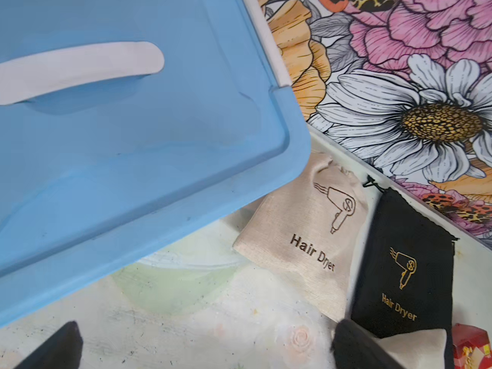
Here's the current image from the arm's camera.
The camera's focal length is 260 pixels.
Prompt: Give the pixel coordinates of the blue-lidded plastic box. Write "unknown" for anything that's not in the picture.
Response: 51,148

